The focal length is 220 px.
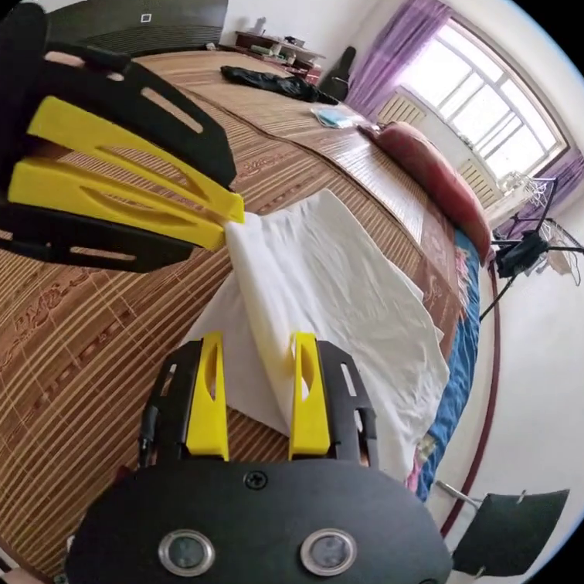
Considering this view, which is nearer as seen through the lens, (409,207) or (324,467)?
(324,467)

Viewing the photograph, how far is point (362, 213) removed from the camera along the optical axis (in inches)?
16.93

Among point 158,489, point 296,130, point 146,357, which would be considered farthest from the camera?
point 296,130

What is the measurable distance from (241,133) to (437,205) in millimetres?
706

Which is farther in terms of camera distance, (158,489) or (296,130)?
(296,130)

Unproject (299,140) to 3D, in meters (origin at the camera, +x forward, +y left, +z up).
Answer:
(0.498, -0.031, 0.395)

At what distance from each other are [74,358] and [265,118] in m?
0.689

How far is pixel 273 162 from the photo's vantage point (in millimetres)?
405

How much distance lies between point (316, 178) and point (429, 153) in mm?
596

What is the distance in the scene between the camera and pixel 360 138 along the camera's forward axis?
26.79 inches

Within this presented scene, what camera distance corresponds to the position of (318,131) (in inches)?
22.65

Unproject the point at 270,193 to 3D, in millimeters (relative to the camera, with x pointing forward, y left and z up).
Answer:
(353, 32, 169)

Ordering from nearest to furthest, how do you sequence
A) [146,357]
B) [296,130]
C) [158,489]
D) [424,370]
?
[158,489], [146,357], [424,370], [296,130]

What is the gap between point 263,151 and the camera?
1.357ft

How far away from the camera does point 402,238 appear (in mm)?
456

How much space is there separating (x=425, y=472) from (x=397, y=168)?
85.1 cm

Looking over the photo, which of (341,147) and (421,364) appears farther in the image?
(341,147)

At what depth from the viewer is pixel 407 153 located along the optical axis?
66.7 cm

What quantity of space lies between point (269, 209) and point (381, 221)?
0.263m

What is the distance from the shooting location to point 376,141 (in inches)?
27.48

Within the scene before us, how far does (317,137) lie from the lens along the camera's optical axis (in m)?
0.548

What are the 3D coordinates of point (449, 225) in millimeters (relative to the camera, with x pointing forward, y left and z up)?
(657, -562, 237)

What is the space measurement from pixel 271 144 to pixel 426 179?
0.593 meters
